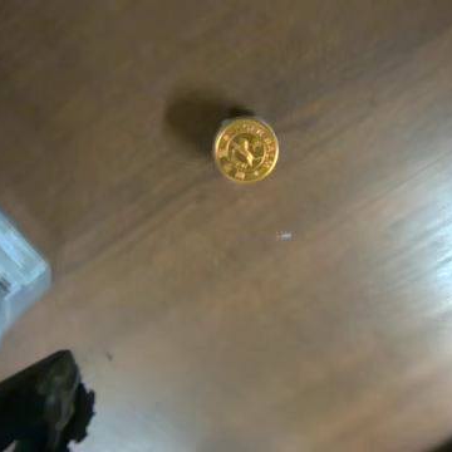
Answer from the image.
**Question:** Find the gripper displacement, left-right and up-down in the camera view, that aligns it with the small gold-capped jar.
**Answer:** Left 1.7 cm / up 1.4 cm.

**Question:** Tell me the along-axis distance from the gripper's tips to the small gold-capped jar.
a: 17.0 cm
b: 10.4 cm
**Answer:** a: 17.0 cm

